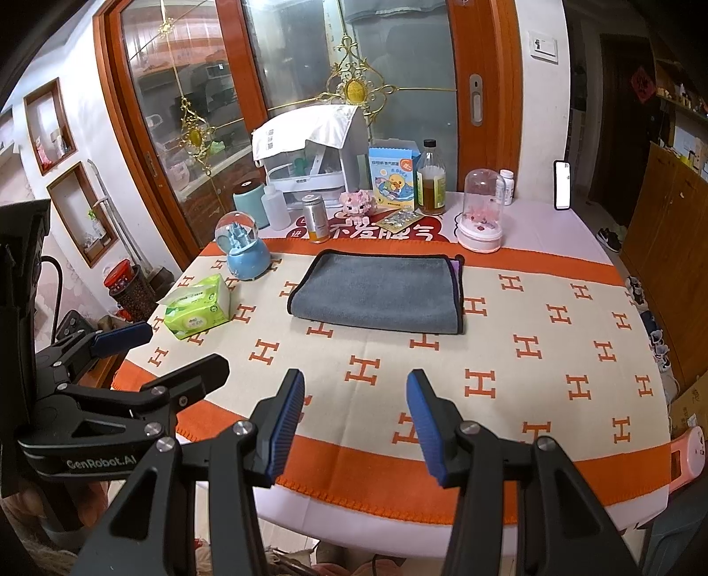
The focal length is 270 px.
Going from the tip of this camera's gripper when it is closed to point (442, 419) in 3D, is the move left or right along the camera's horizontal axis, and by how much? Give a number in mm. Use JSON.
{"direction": "right", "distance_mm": 31}

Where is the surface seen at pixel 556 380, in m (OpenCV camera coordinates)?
(0.306, 0.116, 0.318)

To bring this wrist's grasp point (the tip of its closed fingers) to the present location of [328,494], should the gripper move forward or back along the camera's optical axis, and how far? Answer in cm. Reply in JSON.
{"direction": "forward", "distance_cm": 14.5}

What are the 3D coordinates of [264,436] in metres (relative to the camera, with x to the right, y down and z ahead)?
(-0.029, 0.042, 0.077)

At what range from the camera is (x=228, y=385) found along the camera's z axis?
401 mm

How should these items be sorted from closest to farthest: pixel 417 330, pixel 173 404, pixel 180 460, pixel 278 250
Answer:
pixel 180 460 < pixel 173 404 < pixel 417 330 < pixel 278 250

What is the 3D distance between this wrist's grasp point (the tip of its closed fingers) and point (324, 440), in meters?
0.247

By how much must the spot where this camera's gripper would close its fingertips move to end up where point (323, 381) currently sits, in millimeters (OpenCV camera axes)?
(-48, 76, 260)

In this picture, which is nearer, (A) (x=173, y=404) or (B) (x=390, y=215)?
(A) (x=173, y=404)

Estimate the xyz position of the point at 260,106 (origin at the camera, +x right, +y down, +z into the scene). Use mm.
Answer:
(-309, -648, 669)

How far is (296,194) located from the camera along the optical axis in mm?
774

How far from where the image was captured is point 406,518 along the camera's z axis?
0.790ft

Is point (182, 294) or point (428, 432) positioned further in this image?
point (182, 294)

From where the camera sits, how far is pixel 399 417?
13.20 inches

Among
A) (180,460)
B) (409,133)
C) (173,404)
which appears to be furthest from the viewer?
(409,133)

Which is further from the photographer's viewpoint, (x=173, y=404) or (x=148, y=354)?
(x=148, y=354)

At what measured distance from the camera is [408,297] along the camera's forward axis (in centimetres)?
46.3

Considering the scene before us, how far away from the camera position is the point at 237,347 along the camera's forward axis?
1.495 ft

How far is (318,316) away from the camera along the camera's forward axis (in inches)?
18.02

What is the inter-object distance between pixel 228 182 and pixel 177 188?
14.57 inches

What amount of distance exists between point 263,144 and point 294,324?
0.528 meters

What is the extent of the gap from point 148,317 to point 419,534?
170.8 centimetres

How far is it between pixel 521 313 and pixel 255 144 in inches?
30.55

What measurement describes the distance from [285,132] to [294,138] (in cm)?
4.6

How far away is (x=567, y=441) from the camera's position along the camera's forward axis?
252mm

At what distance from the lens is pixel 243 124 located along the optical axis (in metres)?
0.788

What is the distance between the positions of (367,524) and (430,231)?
59.5 centimetres
